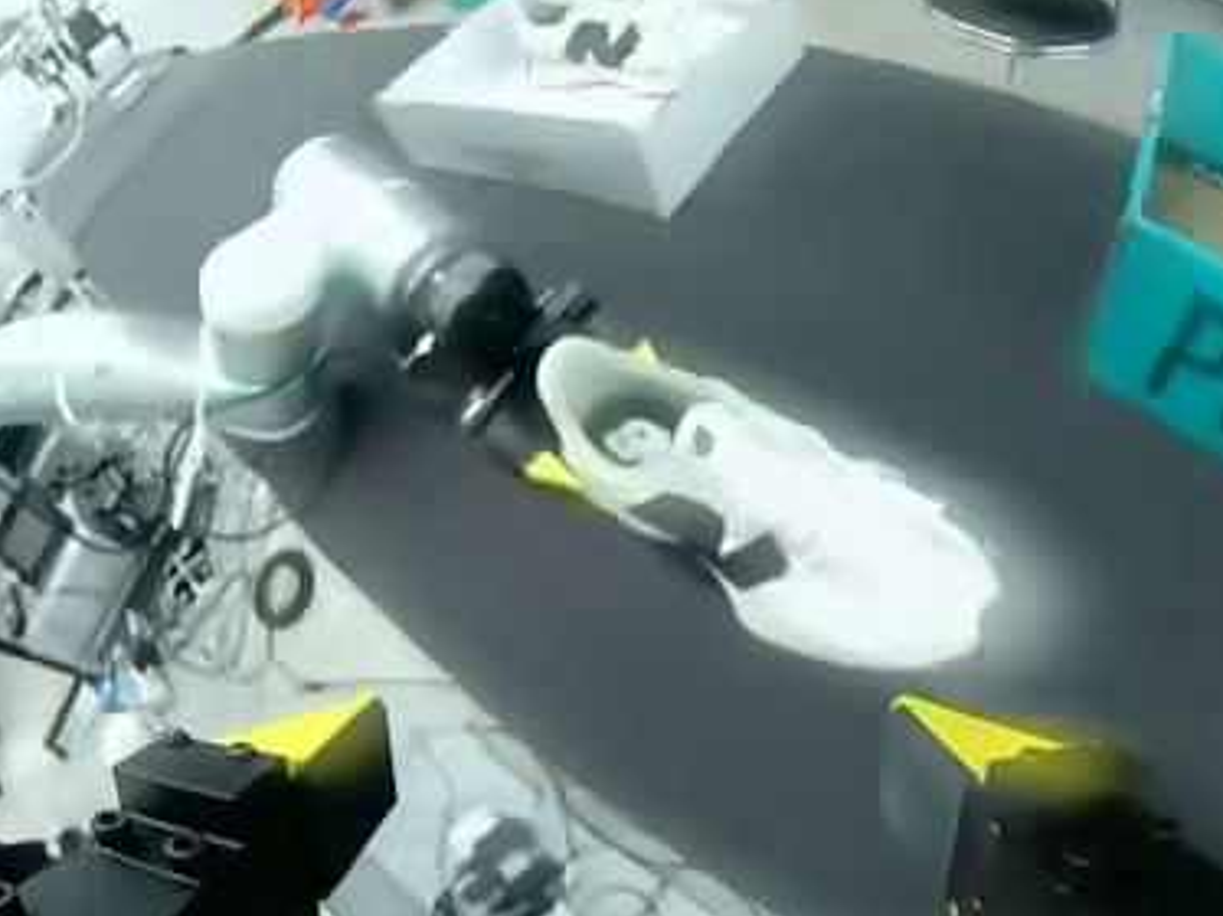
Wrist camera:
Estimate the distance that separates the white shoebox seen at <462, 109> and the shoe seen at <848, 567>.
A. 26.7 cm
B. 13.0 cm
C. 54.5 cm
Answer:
C.
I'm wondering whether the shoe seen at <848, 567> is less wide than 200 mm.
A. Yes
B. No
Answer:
A.
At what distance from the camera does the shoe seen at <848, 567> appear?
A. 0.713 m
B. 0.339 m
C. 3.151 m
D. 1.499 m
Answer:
B.
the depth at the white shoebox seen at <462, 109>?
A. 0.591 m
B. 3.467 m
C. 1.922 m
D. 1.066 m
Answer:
A.
